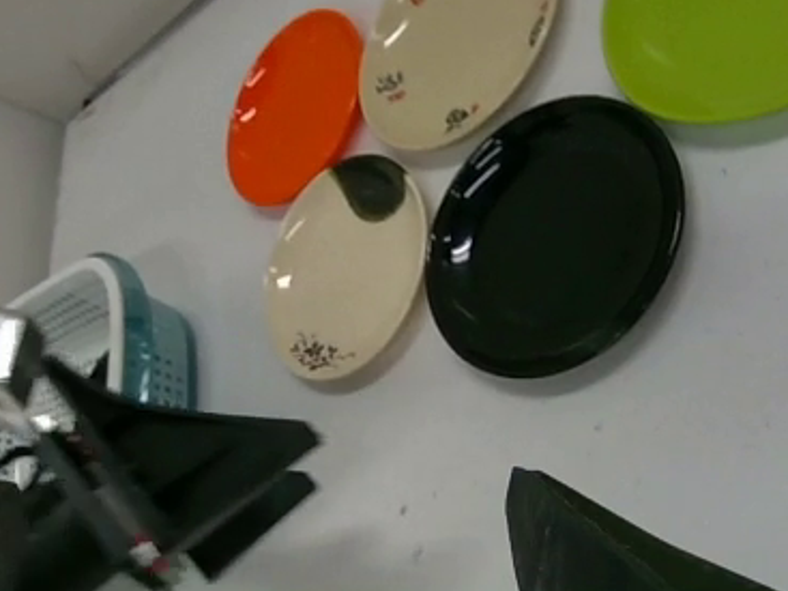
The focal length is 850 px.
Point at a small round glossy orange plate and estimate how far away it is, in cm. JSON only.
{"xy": [297, 114], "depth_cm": 63.2}
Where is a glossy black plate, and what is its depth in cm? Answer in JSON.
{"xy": [555, 239], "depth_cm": 43.8}
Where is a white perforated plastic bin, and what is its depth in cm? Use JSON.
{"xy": [91, 323], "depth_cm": 76.7}
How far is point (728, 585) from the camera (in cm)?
9.1
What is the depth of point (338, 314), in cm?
56.2
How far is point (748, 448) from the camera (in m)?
0.352
